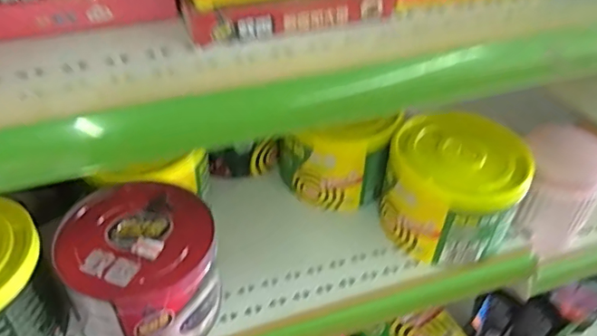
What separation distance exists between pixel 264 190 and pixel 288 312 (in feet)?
0.569

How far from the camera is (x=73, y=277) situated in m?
0.414

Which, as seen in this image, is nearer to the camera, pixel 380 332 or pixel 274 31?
pixel 274 31

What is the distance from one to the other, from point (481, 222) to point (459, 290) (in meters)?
0.092

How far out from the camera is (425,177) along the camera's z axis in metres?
0.514

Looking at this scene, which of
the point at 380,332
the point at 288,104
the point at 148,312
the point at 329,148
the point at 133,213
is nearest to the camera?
the point at 288,104

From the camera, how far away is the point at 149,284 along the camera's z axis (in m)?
0.415

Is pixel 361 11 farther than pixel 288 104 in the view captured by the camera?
Yes

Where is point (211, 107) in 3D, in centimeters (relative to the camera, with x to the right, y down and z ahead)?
(-4.9, -3.4, 29.0)

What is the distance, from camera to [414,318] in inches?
29.64

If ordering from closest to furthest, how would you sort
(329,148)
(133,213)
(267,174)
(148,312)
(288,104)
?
(288,104) → (148,312) → (133,213) → (329,148) → (267,174)

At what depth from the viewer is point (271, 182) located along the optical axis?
0.643m

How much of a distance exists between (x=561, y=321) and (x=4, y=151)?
0.776 meters

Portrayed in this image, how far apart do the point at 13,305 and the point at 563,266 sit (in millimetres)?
585

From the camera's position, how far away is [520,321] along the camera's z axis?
0.838 meters

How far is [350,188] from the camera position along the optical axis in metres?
0.595

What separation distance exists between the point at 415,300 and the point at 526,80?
0.892 feet

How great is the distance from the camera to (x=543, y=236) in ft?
1.940

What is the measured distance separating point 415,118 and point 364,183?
90mm

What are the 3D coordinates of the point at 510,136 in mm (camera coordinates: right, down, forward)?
(219, -33, 552)

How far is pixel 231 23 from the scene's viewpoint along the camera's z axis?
12.73 inches

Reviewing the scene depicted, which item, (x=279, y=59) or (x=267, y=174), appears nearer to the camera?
(x=279, y=59)

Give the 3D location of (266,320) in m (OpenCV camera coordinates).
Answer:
(-0.031, 0.147, 0.507)
